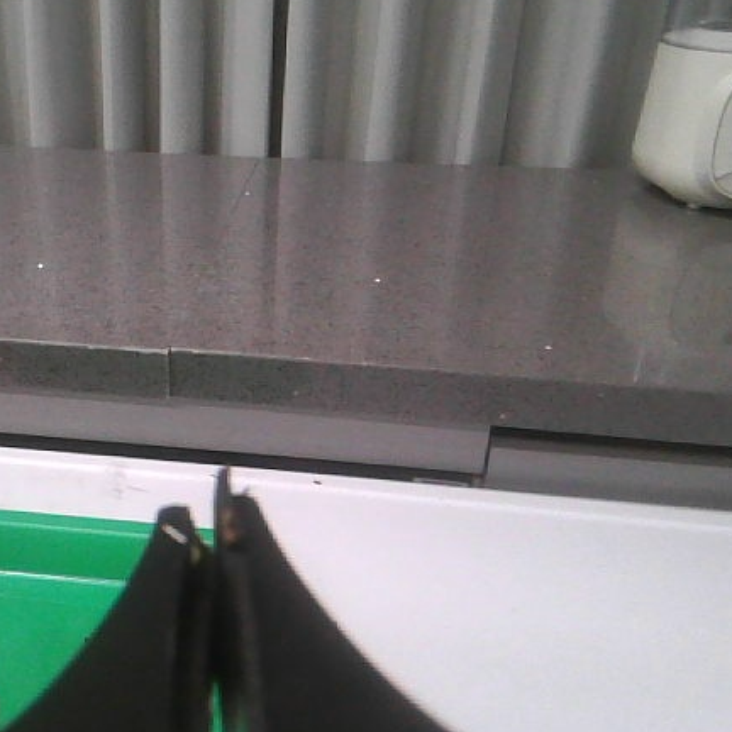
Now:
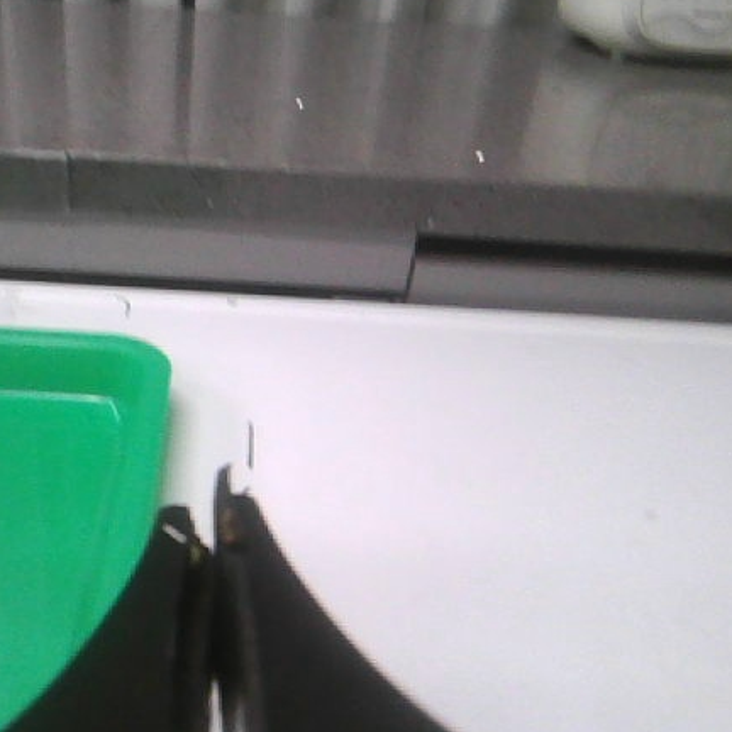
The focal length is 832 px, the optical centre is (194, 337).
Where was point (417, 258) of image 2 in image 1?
[492, 444]
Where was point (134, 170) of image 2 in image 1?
[228, 364]
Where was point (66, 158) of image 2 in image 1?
[167, 352]
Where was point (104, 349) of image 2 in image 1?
hidden
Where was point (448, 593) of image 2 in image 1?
out of view
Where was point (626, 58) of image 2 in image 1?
[702, 207]
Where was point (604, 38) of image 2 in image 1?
[677, 189]
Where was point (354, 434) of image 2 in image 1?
[431, 631]
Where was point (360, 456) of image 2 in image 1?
[436, 657]
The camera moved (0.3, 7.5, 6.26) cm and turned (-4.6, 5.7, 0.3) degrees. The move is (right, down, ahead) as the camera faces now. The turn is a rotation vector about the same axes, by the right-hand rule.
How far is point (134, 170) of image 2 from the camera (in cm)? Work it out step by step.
Same point in image 1: (228, 364)
Lens distortion: small
Corrected for the turn = (228, 364) rotated by (4.6, -5.7, -0.3) degrees = (145, 297)
Shift in y = 297 - 170 = 127 px
Pixels from centre = 297 - 337 = -40 px
Depth = (focal length · move down - pixels from centre · move ahead) / shift = (832 · 7.5 - (-40) · 6.26) / 127 = (6240 - (-250.4)) / 127 = 6490.4 / 127 = 51.1 cm
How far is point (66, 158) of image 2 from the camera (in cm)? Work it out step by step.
Same point in image 1: (167, 352)
Lens distortion: small
Corrected for the turn = (167, 352) rotated by (4.6, -5.7, -0.3) degrees = (83, 285)
Shift in y = 285 - 158 = 127 px
Pixels from centre = 285 - 337 = -52 px
Depth = (focal length · move down - pixels from centre · move ahead) / shift = (832 · 7.5 - (-52) · 6.26) / 127 = (6240 - (-325.52)) / 127 = 6565.52 / 127 = 51.7 cm
